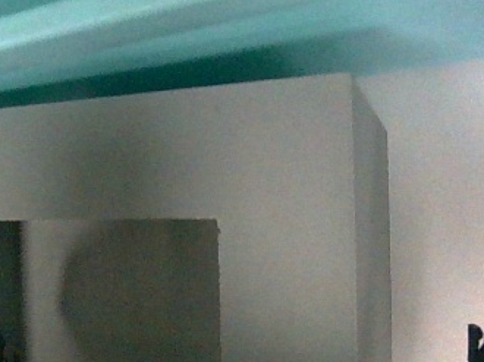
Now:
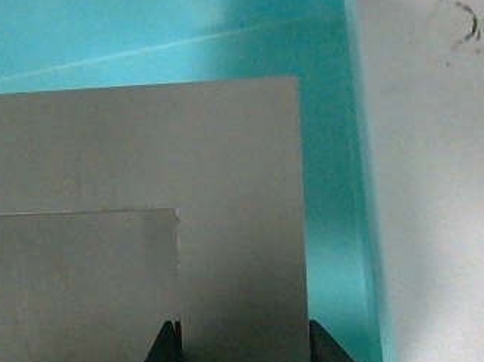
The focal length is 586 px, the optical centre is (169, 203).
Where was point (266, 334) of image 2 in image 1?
moved
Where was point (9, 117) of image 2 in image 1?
moved
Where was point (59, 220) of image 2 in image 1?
moved
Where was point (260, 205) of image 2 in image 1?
moved
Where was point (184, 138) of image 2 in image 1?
moved
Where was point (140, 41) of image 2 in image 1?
out of view
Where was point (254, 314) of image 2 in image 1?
moved
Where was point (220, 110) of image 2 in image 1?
moved
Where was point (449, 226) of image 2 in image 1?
out of view
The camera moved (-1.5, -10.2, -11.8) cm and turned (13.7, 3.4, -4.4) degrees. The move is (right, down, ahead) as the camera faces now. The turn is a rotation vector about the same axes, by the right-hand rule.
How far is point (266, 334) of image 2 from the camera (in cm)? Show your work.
In image 1: it moved, so can't triangulate
Estimated depth ≈ 8.8 cm
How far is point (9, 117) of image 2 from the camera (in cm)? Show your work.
In image 1: it moved, so can't triangulate
Estimated depth ≈ 9.5 cm
